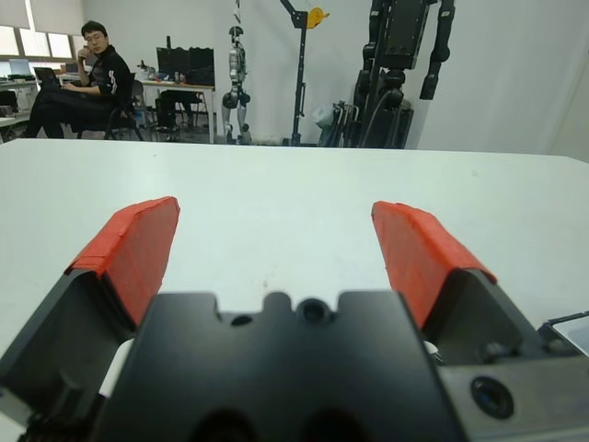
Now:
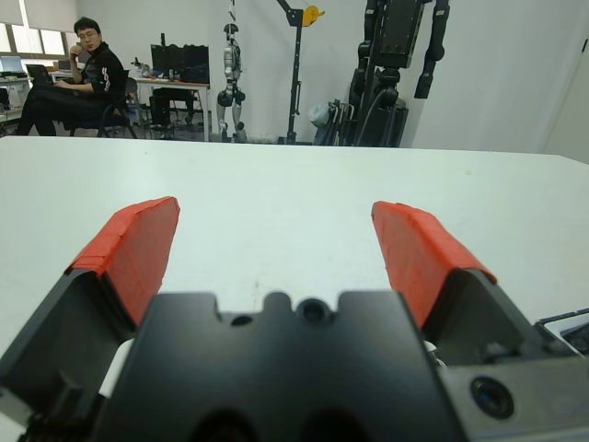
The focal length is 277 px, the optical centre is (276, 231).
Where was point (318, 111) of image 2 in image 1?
[323, 113]
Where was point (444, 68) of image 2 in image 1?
[449, 69]
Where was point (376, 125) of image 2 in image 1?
[381, 126]
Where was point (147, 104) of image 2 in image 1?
[153, 106]
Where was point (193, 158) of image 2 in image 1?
[197, 160]
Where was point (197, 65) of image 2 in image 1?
[202, 68]
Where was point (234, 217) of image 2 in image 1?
[236, 218]
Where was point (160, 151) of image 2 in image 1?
[164, 152]
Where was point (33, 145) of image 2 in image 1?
[39, 148]
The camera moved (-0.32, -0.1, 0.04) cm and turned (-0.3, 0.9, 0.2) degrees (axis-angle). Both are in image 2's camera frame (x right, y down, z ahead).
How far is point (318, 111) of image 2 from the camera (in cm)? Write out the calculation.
Same point in image 1: (323, 113)
Lens distortion: small
With the camera's turn undone = (323, 113) rotated by (0.3, -0.9, -0.2) degrees = (318, 111)
Disparity in x = 318 − 318 = 0 px, too small to triangulate
Estimated depth ≈ 281.5 cm
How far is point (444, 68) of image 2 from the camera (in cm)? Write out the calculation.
Same point in image 1: (449, 69)
Lens distortion: small
With the camera's turn undone = (449, 69) rotated by (0.3, -0.9, -0.2) degrees = (443, 68)
Disparity in x = 443 − 444 = -1 px, too small to triangulate
Estimated depth ≈ 209.7 cm
